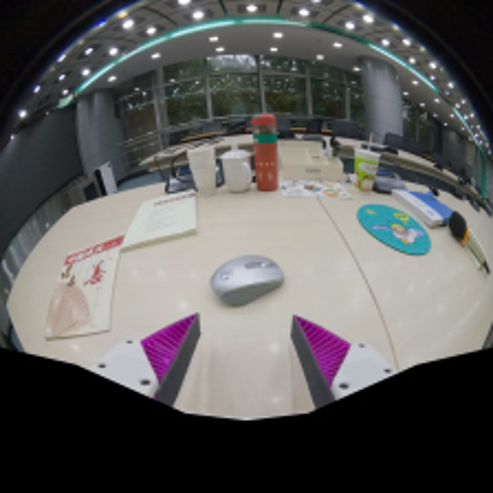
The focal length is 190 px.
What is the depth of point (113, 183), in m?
3.364
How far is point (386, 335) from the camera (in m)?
0.173
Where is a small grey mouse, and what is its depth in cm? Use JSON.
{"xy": [243, 280], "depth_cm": 23.7}
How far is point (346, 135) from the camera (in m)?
2.600
